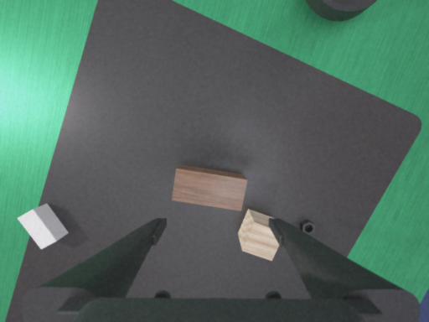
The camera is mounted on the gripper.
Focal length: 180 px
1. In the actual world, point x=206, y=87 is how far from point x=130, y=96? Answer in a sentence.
It comes to 9.2 centimetres.
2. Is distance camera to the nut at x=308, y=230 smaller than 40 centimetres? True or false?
True.
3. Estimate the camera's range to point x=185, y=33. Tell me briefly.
About 20.9 centimetres from the camera.
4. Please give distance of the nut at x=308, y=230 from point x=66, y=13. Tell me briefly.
About 39.0 centimetres.
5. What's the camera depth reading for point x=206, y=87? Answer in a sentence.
Its depth is about 21.9 centimetres.
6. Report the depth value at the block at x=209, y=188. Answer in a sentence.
It's roughly 21.3 centimetres from the lens.
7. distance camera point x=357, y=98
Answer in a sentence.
Point x=357, y=98 sits about 22.2 centimetres away.
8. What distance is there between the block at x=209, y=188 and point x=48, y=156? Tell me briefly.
Estimated: 20.5 centimetres.
